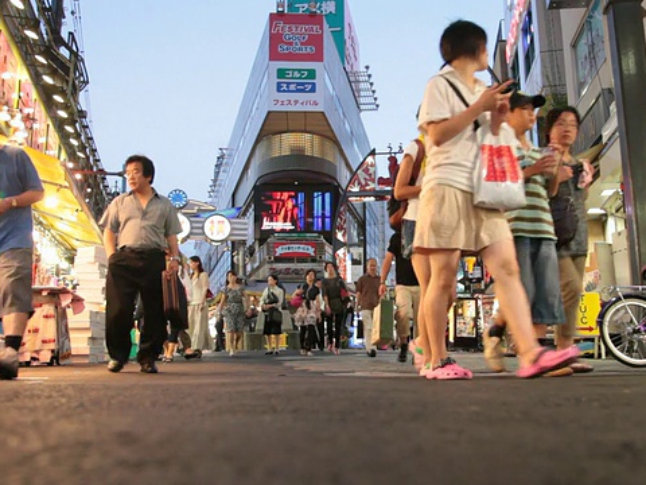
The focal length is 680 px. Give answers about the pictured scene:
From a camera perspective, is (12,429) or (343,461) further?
(12,429)

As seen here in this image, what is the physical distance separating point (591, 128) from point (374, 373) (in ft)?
33.8

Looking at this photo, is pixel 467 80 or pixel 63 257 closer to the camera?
pixel 467 80

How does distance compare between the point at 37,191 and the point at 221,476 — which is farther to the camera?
the point at 37,191

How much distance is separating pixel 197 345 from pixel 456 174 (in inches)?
348

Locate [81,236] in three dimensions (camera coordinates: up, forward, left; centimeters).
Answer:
(15, 1754, 607)

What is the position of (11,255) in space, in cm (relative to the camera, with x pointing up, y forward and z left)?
(-8, 438, 194)

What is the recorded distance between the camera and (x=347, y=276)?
5079cm

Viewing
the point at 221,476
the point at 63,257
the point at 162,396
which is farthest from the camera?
the point at 63,257

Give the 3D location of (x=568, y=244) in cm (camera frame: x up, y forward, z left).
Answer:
(-1, 454, -167)

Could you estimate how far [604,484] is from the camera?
2.52 feet

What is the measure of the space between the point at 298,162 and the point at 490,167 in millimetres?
44929

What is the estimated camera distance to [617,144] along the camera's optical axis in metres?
10.7

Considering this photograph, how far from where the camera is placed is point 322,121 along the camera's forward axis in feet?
155

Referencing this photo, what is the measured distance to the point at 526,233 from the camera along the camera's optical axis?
4.05 m

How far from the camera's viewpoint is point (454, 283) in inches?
139

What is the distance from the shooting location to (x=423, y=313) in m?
3.78

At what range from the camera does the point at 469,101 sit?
3.48 meters

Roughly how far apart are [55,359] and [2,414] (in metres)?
7.35

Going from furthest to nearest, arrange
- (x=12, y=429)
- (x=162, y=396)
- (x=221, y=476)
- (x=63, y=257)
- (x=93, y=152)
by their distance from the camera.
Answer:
(x=93, y=152) > (x=63, y=257) > (x=162, y=396) > (x=12, y=429) > (x=221, y=476)

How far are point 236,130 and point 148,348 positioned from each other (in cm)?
6324

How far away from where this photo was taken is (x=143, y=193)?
222 inches

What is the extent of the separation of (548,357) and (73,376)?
10.9 feet
